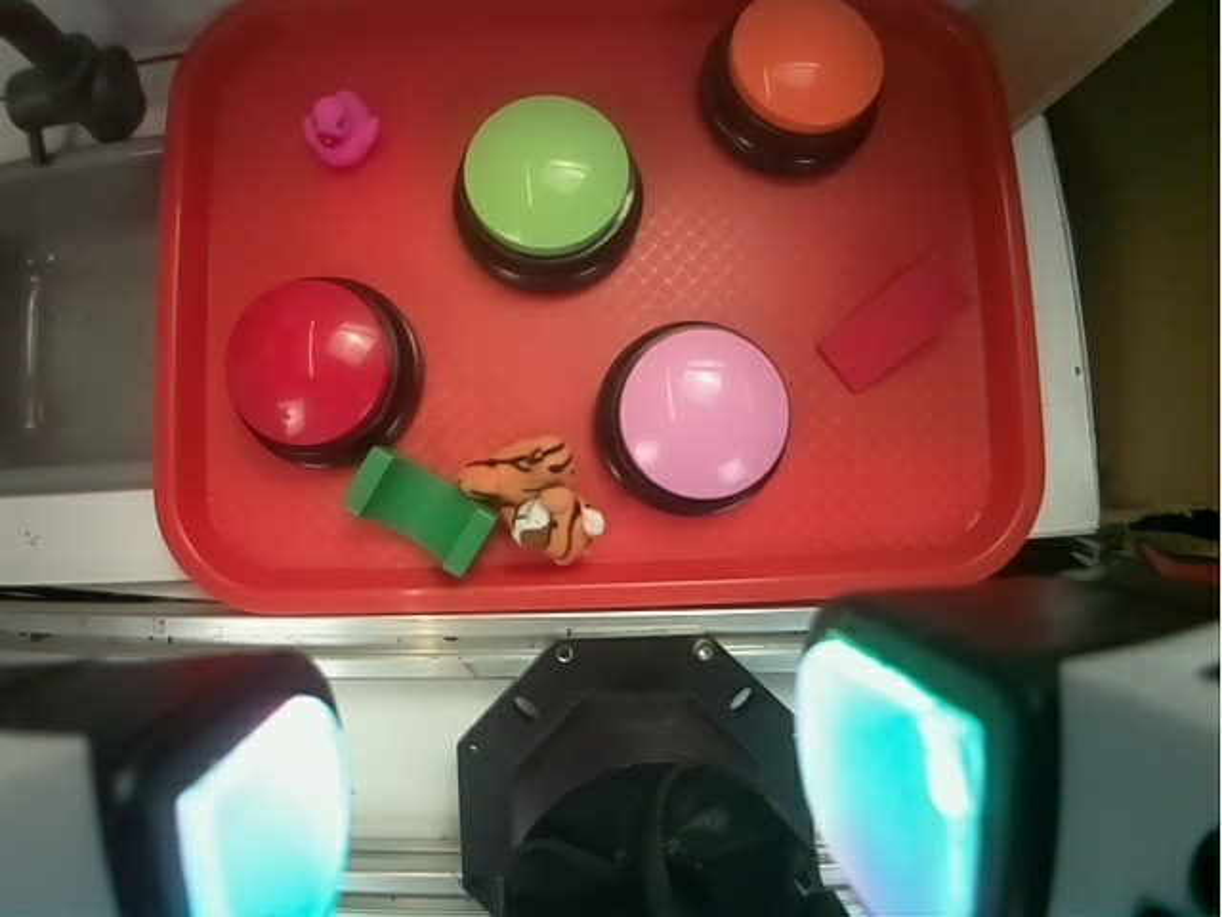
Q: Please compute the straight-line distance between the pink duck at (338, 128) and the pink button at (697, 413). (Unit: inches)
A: 8.1 inches
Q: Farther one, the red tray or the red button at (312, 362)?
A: the red tray
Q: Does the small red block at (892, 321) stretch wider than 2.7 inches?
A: no
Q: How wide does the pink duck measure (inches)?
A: 1.2 inches
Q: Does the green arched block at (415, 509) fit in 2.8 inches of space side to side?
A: yes
